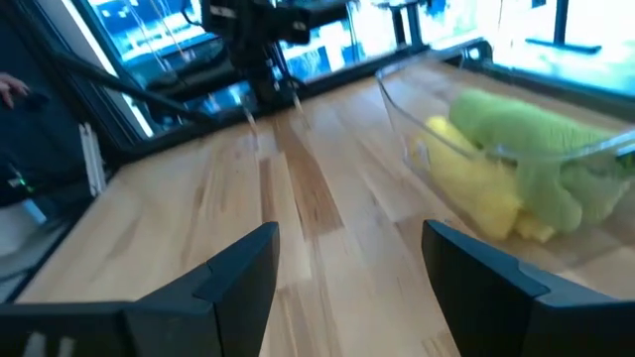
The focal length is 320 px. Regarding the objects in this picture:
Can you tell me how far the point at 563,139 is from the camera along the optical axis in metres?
0.193

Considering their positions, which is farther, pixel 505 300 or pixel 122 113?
pixel 122 113

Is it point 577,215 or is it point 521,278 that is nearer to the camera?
point 521,278

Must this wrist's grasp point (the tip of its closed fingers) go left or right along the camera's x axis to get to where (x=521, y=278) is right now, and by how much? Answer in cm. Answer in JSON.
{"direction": "right", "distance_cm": 3.1}

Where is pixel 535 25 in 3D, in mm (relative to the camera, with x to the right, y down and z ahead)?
(2010, -1449, 2986)

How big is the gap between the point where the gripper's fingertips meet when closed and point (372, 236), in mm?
201

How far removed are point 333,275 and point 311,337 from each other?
2.25 inches

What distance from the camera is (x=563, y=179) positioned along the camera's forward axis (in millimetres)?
194

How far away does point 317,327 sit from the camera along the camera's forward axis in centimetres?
24.1

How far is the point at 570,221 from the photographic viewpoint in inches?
8.42

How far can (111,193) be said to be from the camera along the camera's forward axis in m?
0.577

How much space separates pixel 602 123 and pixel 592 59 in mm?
2592

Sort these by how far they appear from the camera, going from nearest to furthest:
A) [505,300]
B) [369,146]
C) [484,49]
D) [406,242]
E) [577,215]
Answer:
[505,300]
[577,215]
[406,242]
[369,146]
[484,49]

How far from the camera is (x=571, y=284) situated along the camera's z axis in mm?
63

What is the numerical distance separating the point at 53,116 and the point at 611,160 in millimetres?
835

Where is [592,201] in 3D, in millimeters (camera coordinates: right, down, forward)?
(179, 15, 210)

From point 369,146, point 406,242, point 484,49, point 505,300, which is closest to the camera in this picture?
point 505,300

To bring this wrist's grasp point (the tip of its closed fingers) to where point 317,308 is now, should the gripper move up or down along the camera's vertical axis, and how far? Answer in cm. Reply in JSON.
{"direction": "down", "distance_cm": 8.4}

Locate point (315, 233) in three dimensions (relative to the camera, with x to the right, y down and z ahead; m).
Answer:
(-0.006, 0.055, 0.330)

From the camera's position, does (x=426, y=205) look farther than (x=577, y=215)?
Yes

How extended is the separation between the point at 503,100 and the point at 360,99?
348mm

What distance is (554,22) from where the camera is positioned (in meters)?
2.840

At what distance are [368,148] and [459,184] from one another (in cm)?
17.0

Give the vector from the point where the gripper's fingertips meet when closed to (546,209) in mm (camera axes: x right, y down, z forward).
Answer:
(143, 2, 108)

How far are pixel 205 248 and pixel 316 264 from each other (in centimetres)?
14.0

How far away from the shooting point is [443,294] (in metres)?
0.090

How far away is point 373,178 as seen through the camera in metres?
0.382
